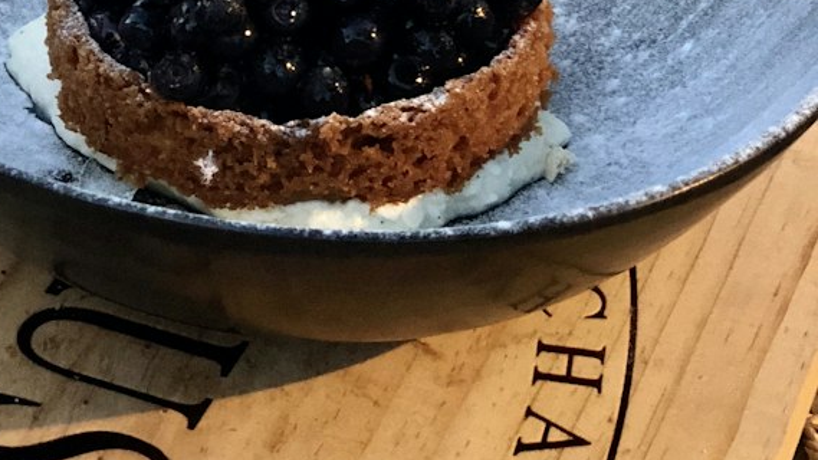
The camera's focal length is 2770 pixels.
distance camera to the golden tart crust at (301,148): 0.487m.
